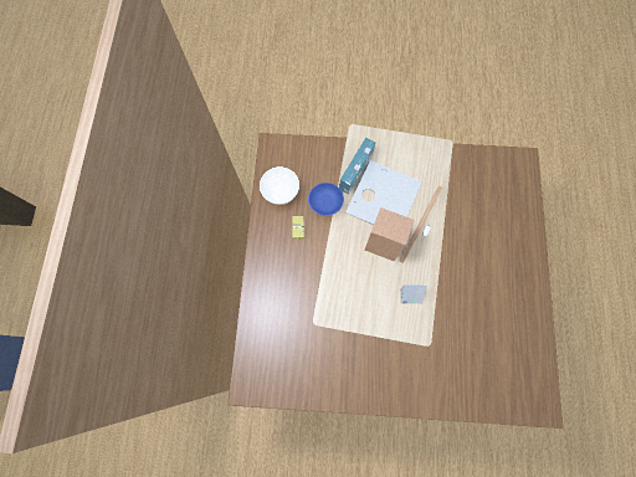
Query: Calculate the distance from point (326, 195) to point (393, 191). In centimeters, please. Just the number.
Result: 19.2
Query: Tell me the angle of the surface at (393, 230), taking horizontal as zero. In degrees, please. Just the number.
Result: 0
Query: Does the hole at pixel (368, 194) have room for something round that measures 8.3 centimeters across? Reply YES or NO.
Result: NO.
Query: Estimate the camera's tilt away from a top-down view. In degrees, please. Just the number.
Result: 16
